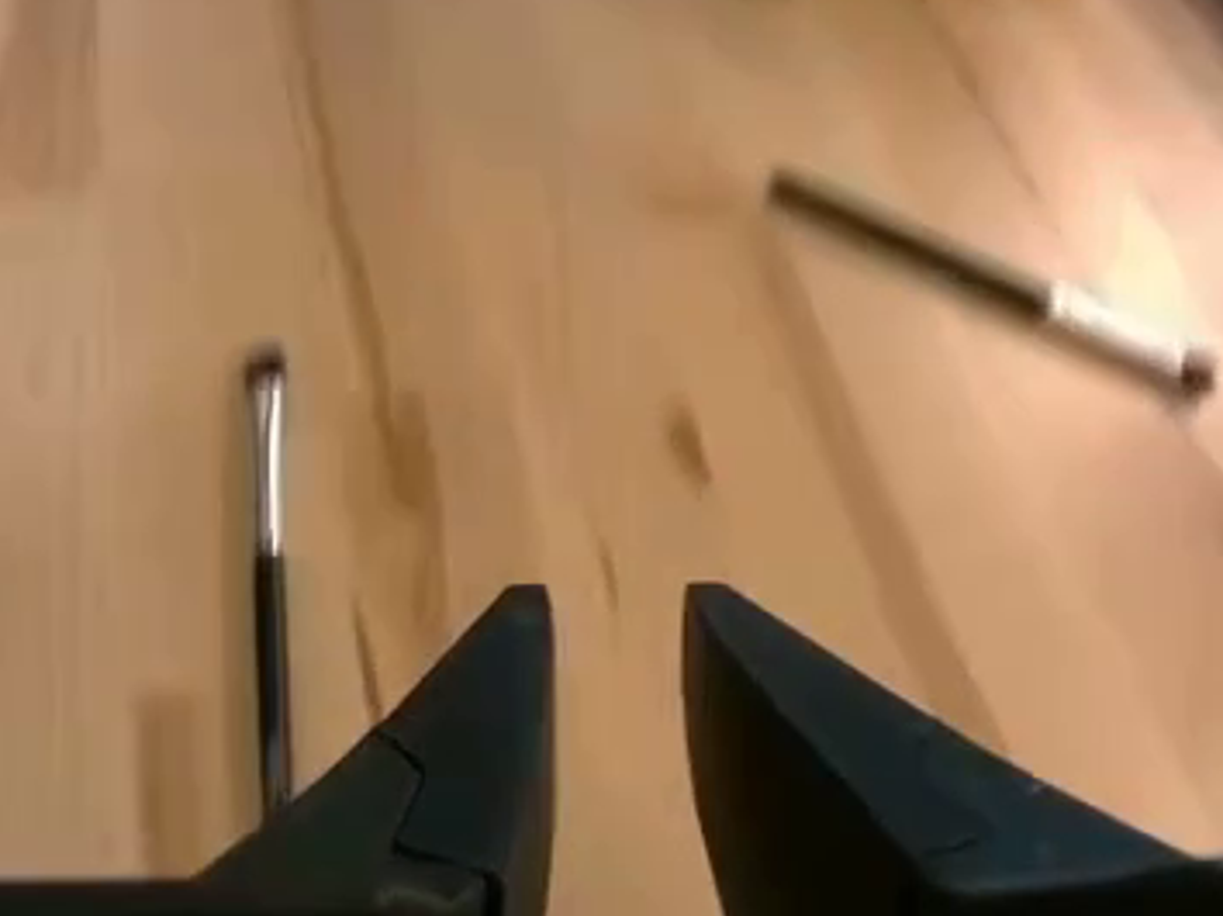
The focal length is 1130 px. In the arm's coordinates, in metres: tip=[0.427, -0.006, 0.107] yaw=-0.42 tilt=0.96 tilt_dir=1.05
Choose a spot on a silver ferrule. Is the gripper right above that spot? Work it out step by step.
Silver ferrule: at (271, 388)
Going straight down, the gripper lands at: (493, 902)
Error right in the picture ~ -0.054 m
Error up in the picture ~ 0.106 m
Picture right, in the arm's axes = (cos(yaw), sin(yaw)) = (cos(-0.42), sin(-0.42)) = (0.913, -0.408)
Picture up, in the arm's axes = (-sin(yaw), cos(yaw)) = (0.408, 0.913)
Move = error right * picture right + error up * picture up = -0.054 * (0.913, -0.408) + 0.106 * (0.408, 0.913) = (-0.006, 0.119) m
New position = tip + move = (0.427, -0.006) + (-0.006, 0.119) = (0.421, 0.113) m
Length of the move = sqrt((-0.006)**2 + 0.119**2) = 0.119 m
Lined up (within 0.02 m)? 0.119 >= 0.02, so no
